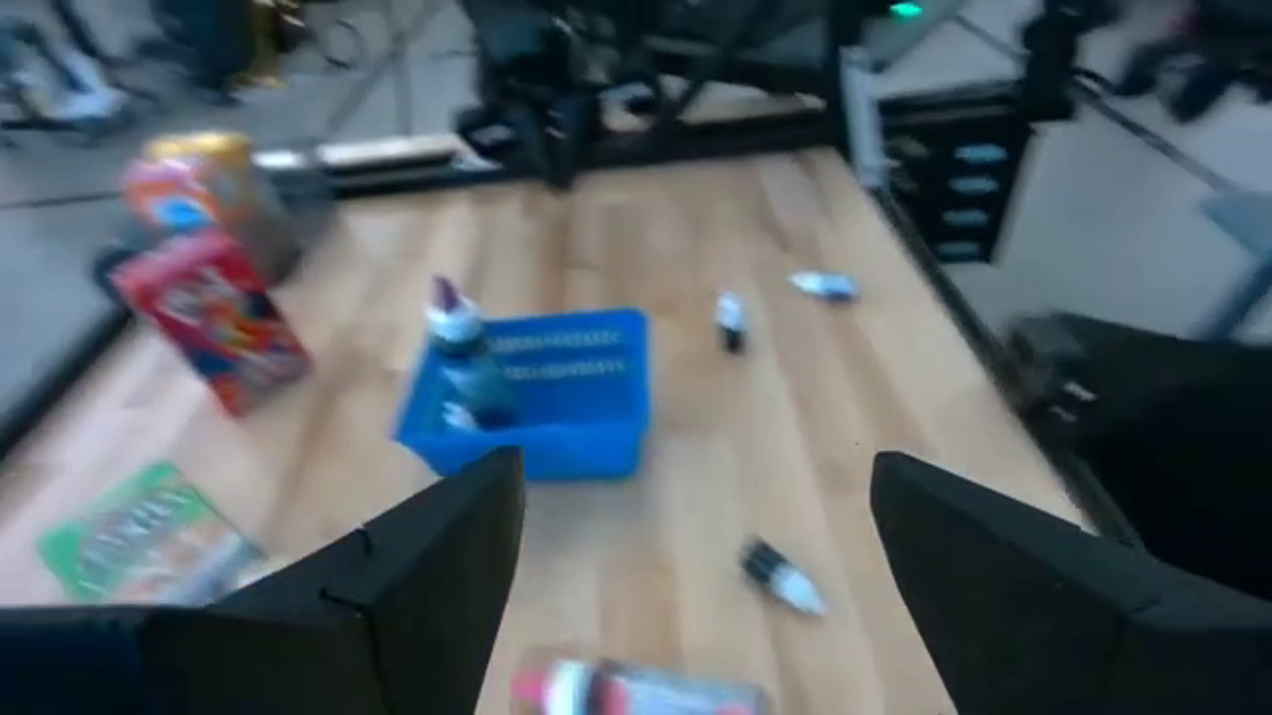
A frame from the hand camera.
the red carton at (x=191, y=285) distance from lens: 44.4 cm
